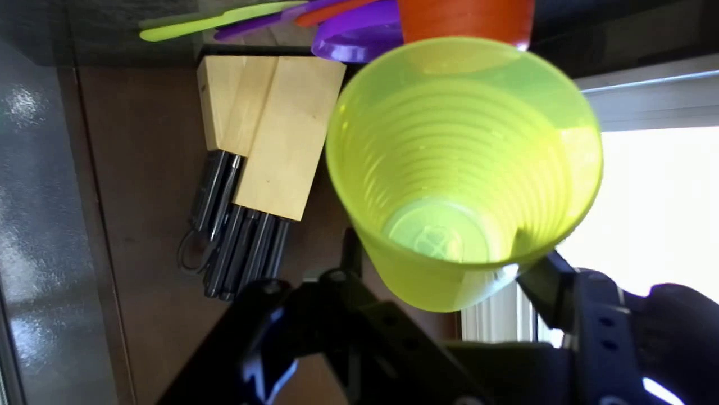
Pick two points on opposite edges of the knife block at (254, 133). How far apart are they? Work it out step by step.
Real span ≈ 19.4 cm
Edges: (235, 203), (275, 57)
Span in pixels = √((275 - 235)² + (203 - 57)²) = 151 px
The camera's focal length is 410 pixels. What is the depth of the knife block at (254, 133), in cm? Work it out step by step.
Depth = focal length × real span / span in pixels = 410 × 19.4 / 151 = 52.7 cm
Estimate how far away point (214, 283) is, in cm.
53.1
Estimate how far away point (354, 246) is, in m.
0.143
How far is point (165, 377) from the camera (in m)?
0.631
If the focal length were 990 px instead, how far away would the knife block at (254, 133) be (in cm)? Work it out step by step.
Depth = focal length × real span / span in pixels = 990 × 19.4 / 151 = 127.2 cm
